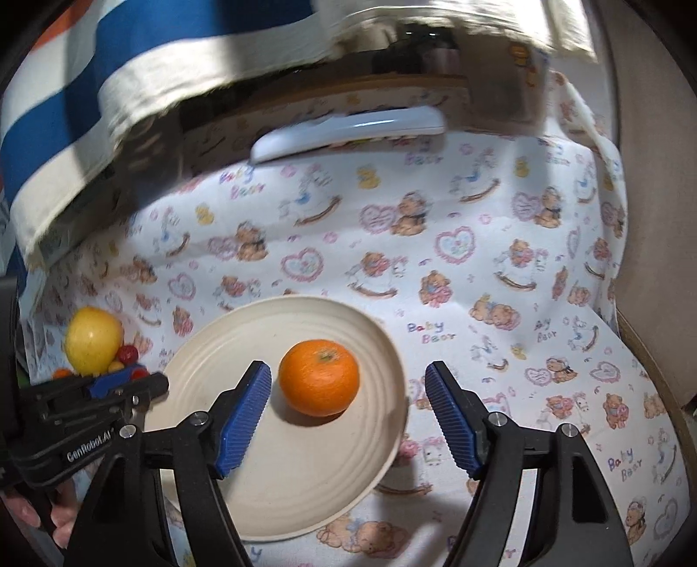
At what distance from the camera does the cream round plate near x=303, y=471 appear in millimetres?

Roughly 132 mm.

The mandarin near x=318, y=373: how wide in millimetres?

Roughly 48 mm.

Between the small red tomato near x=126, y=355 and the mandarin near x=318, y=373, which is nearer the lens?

The mandarin.

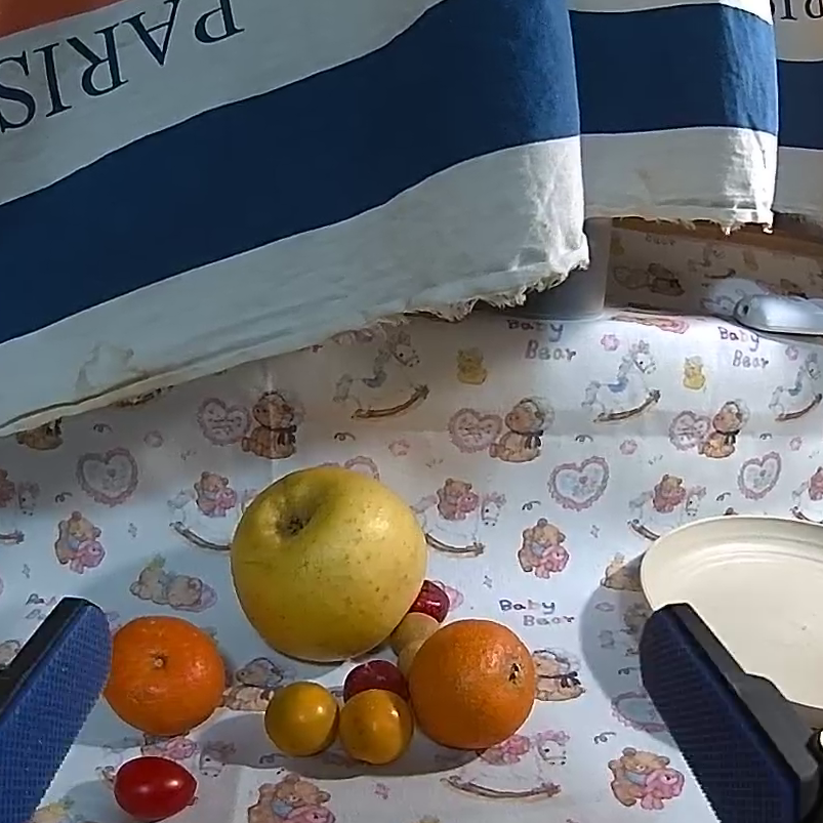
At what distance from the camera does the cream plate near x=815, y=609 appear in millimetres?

Roughly 275 mm.

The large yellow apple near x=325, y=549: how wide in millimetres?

Roughly 80 mm.

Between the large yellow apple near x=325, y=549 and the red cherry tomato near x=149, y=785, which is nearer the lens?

The red cherry tomato.

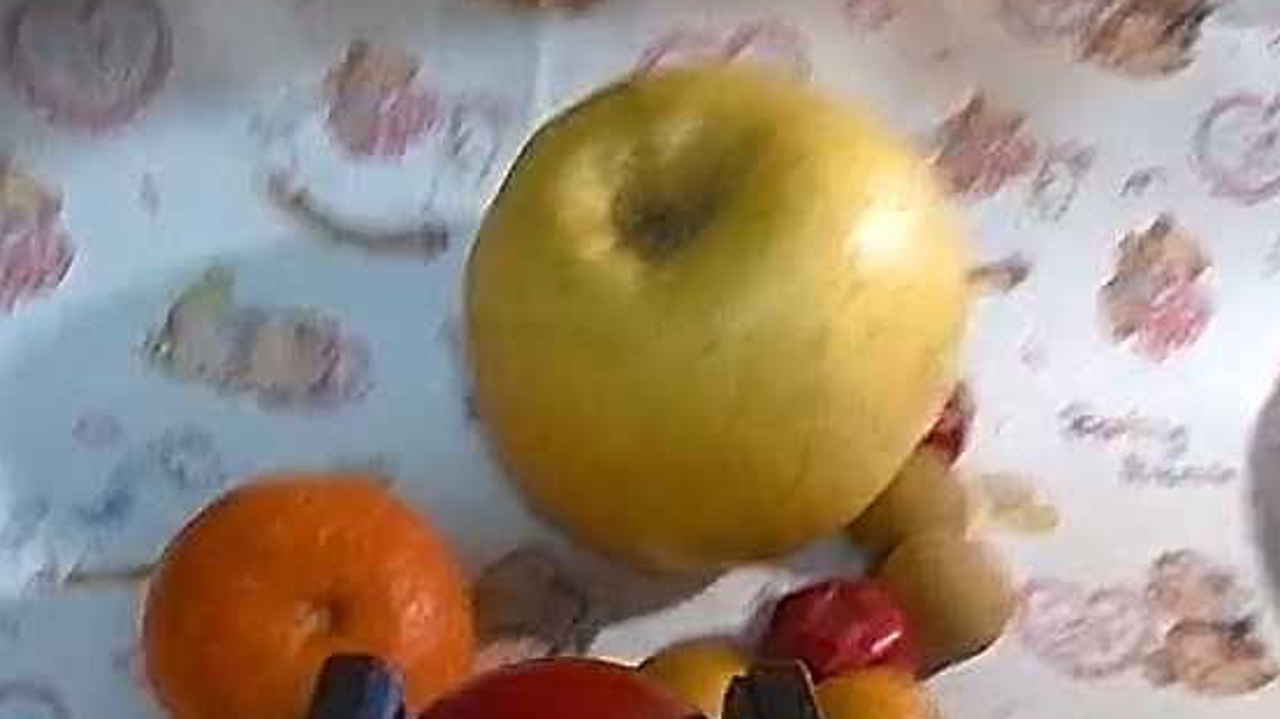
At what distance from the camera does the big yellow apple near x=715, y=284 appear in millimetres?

Roughly 212 mm.

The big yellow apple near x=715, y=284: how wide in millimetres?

Roughly 80 mm.

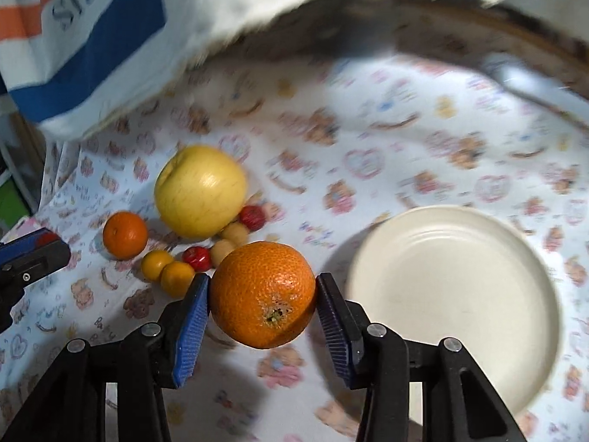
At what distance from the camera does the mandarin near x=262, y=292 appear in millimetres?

Roughly 99 mm.

